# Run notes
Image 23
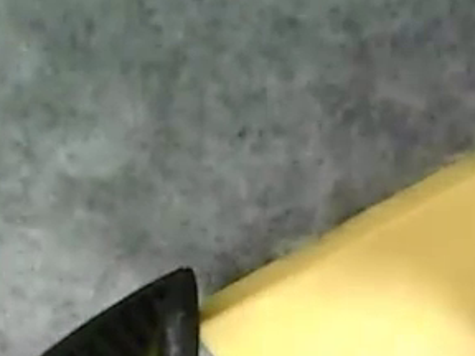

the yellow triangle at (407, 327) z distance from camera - 4.6 inches
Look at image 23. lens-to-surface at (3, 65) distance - 4.5 inches
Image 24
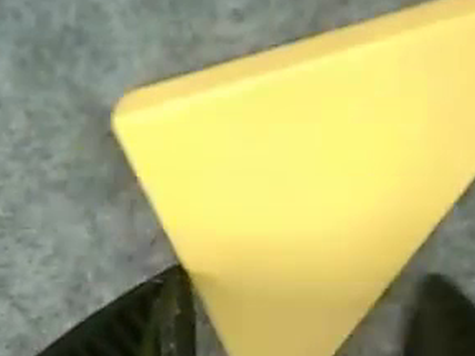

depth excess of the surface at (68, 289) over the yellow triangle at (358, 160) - 0.9 inches
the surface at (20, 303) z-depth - 5.7 inches
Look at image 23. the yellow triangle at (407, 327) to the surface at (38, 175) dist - 2.5 inches
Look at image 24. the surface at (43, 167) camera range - 5.0 inches
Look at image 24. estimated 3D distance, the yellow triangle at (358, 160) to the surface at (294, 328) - 1.5 inches
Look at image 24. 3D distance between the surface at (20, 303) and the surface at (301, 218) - 2.3 inches
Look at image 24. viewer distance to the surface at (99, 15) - 4.4 inches
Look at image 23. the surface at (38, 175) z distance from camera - 4.8 inches
